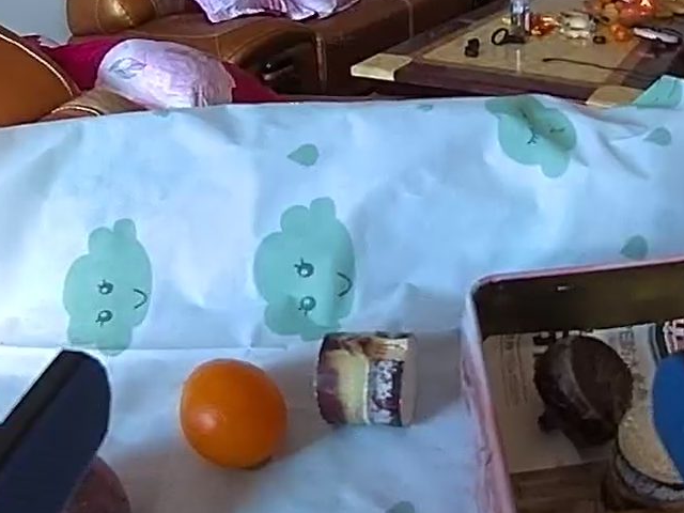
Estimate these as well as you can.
[request] Relative to the cloud-print cloth at (x=292, y=208), is the pink tin at (x=495, y=508) up or down in the image?
[reply] Down.
[request] Which way must the cloud-print cloth at (x=292, y=208) move to reach the pink tin at (x=495, y=508), left or right?
[reply] Right.
[request] If you use the small wrapped cake as a reference, is the pink tin at (x=495, y=508) on the left or the right in the photo?
[reply] Right.
[request] Is the small wrapped cake narrower than 2 inches or not? True or false?
[reply] True.
[request] Looking at the frame, which way is the small wrapped cake from the pink tin at (x=495, y=508), up or down?
[reply] Up.
[request] The pink tin at (x=495, y=508) doesn't move, so does the cloud-print cloth at (x=292, y=208) have to travel farther from the camera or closer to the camera to get to it?
[reply] Closer.
